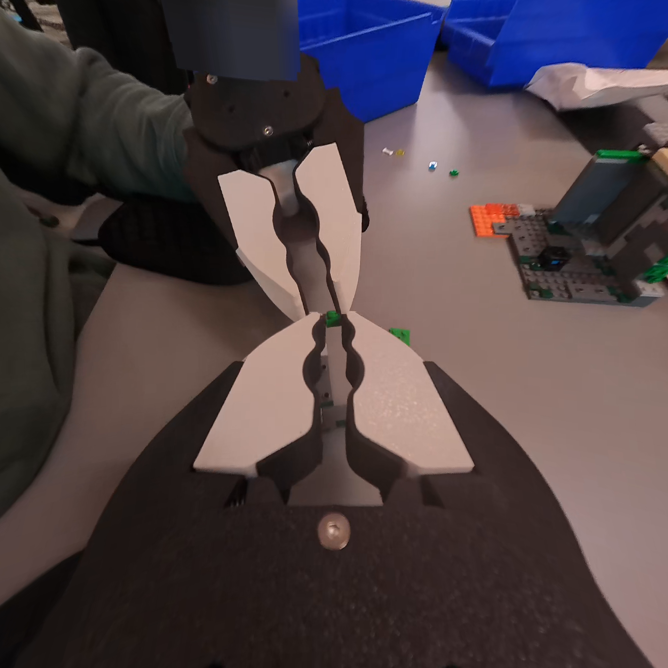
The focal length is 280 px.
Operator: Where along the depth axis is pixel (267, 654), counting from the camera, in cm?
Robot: About 3.7cm.
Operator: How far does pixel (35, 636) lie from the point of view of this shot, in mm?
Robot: About 127mm.
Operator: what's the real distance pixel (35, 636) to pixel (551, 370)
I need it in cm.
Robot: About 33.2cm.
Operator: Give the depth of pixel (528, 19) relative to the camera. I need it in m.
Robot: About 0.391m.
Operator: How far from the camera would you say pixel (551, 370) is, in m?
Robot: About 0.213m.
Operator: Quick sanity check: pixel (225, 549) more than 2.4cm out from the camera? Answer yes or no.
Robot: Yes.
